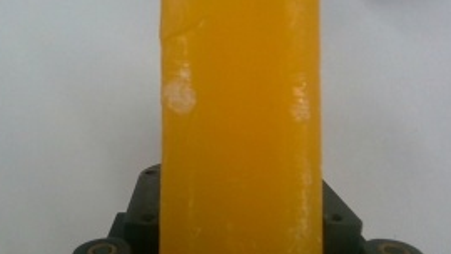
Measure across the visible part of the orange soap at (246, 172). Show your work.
Actual size ~ 3.1 cm
Edges: (162, 172), (319, 172)
Size in pixels = 319 - 162 = 157 px
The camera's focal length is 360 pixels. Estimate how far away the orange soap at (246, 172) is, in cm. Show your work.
Depth = focal length * actual size / size in pixels = 360 * 3.1 / 157 = 7.1 cm
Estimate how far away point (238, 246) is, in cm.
6.8
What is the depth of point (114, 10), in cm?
20.3
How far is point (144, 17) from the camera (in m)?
0.202
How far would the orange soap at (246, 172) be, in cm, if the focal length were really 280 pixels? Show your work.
Depth = focal length * actual size / size in pixels = 280 * 3.1 / 157 = 5.5 cm
